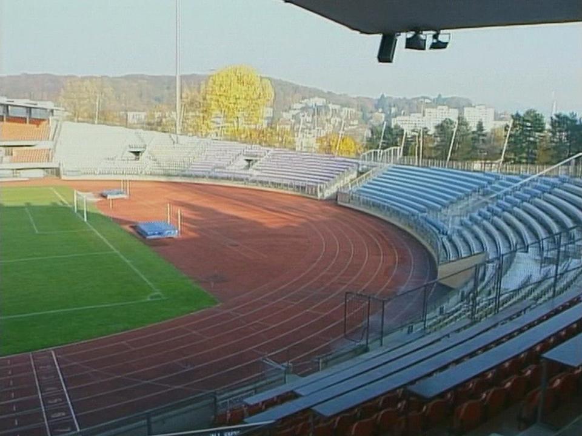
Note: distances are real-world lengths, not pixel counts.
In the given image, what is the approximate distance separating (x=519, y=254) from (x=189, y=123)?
175 ft

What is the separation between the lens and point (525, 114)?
40.5m

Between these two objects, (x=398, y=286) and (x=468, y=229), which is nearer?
(x=398, y=286)

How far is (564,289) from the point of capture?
9367mm

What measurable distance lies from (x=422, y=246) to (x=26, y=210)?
1637 cm

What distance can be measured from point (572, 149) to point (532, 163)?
2.63 metres

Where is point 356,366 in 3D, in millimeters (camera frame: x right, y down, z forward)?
(737, 1668, 7207)

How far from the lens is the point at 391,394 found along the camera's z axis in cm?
537

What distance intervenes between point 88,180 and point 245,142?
12.1m

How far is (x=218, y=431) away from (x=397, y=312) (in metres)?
8.54

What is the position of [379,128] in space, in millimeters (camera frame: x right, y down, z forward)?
(7359, -7460, 53281)

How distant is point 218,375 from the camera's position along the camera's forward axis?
33.1 ft

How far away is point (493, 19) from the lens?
6617 millimetres

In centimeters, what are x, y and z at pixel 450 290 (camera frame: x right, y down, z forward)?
(364, 166, 1465)

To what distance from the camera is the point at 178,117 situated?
43.7 m

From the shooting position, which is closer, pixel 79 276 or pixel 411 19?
pixel 411 19

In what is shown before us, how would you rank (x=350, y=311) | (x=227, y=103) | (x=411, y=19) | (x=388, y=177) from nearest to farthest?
(x=411, y=19) → (x=350, y=311) → (x=388, y=177) → (x=227, y=103)

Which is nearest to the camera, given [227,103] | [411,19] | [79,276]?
[411,19]

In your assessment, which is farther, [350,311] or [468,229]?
[468,229]

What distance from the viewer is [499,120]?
186 feet

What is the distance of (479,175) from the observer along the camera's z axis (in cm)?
2525

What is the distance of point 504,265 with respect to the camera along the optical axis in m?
11.9

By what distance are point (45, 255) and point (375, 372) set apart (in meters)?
14.8
